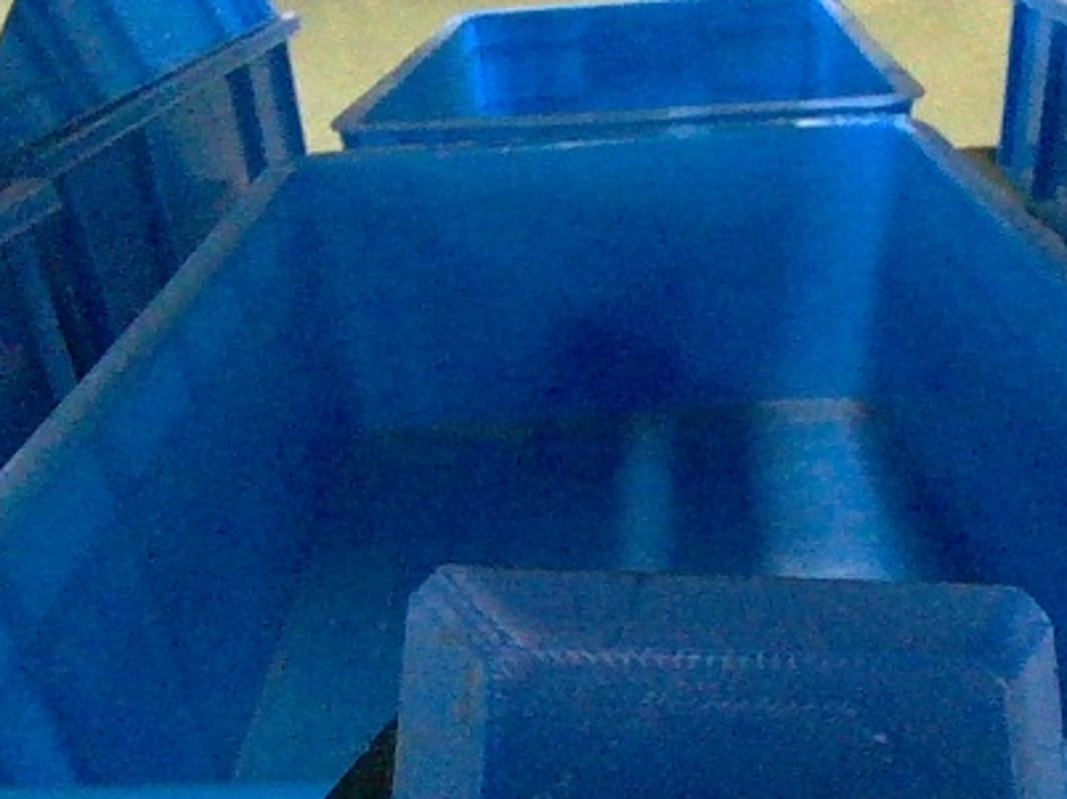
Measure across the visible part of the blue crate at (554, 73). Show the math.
Real size ≈ 32.7 cm
Edge pixels: (372, 87), (883, 48)
Apparent size = √((883 - 372)² + (87 - 48)²) = 512 px
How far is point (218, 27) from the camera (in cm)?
80.7
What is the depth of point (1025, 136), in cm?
87.0
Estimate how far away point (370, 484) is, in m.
0.558
